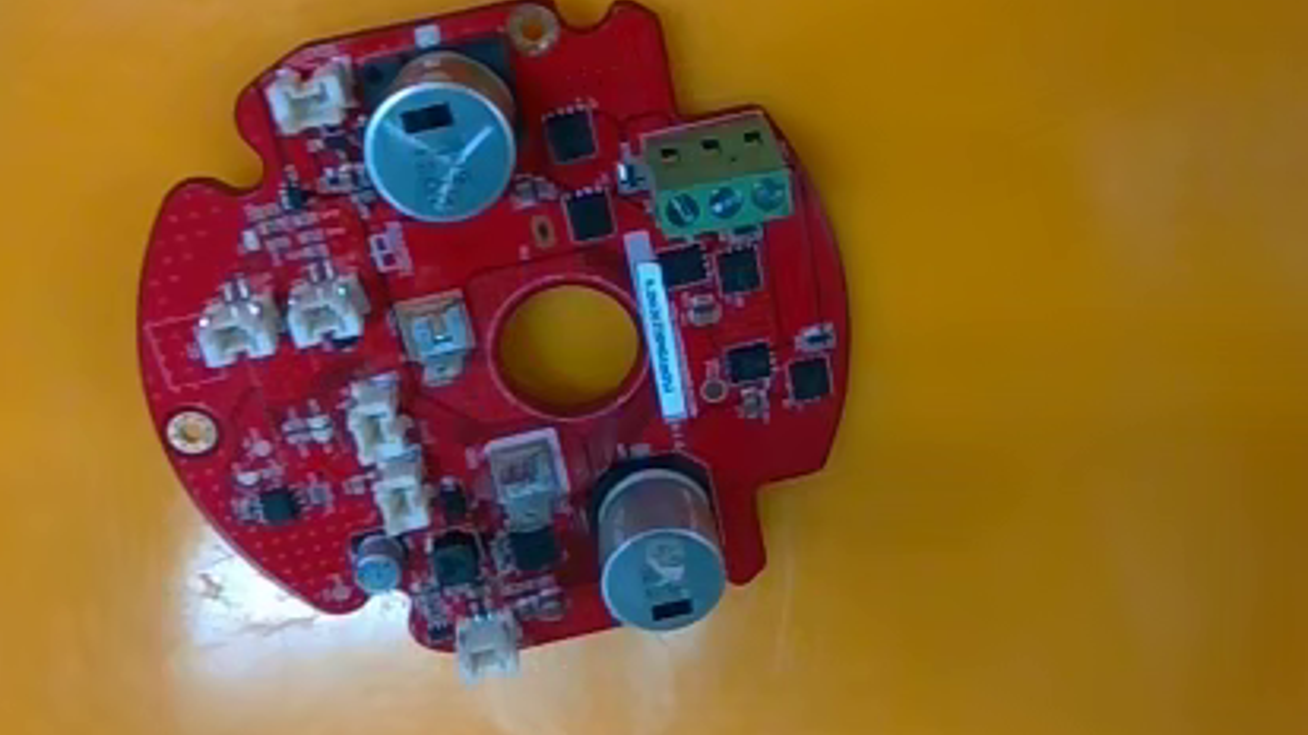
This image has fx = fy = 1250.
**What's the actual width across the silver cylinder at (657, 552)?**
1.6 centimeters.

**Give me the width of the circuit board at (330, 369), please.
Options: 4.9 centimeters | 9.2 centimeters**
9.2 centimeters

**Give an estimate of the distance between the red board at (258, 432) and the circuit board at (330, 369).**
1.4 centimeters.

